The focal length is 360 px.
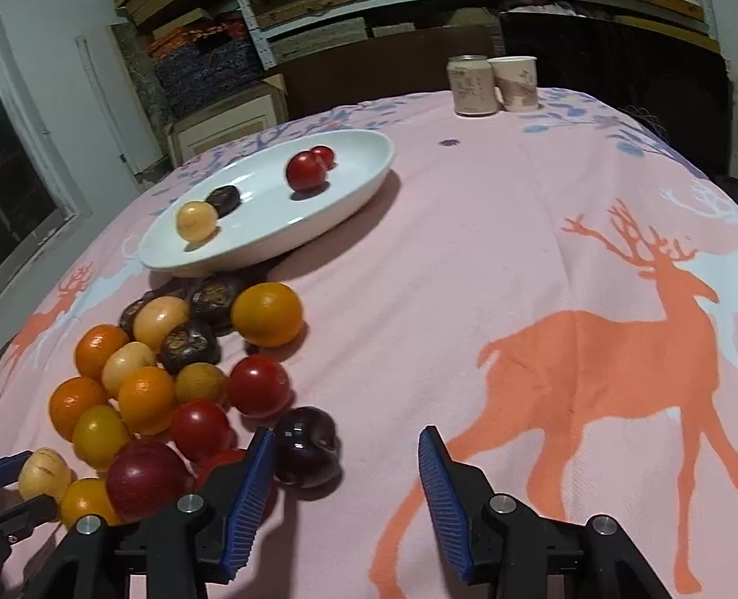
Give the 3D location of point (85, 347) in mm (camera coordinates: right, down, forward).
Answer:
(-191, 26, 186)

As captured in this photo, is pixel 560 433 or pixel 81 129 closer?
pixel 560 433

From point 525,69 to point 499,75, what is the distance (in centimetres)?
4.1

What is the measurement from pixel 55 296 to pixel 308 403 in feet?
1.493

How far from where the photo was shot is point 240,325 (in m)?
0.184

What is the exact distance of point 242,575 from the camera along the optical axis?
10.0cm

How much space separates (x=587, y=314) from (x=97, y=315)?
1.325 feet

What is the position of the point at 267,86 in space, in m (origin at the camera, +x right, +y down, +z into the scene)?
(-0.392, -0.884, 1.242)

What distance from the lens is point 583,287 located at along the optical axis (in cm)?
16.7

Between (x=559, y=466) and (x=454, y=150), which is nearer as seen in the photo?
(x=559, y=466)

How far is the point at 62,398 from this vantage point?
0.504 ft

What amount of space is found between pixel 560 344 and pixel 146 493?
0.187 metres

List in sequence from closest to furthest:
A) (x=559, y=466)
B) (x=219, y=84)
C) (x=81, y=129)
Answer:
(x=559, y=466), (x=81, y=129), (x=219, y=84)

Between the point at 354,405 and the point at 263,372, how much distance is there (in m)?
0.042

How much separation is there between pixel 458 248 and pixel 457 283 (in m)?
0.035

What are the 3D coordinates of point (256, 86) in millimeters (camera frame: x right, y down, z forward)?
(-445, -902, 1249)

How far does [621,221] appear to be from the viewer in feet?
0.661

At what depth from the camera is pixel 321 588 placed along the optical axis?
0.305ft

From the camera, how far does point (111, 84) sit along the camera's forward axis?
111.3 cm

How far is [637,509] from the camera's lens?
8.5 centimetres

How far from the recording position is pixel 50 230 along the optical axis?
3.359ft

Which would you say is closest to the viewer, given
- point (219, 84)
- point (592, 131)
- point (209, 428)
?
point (209, 428)

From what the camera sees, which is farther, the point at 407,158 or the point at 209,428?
the point at 407,158
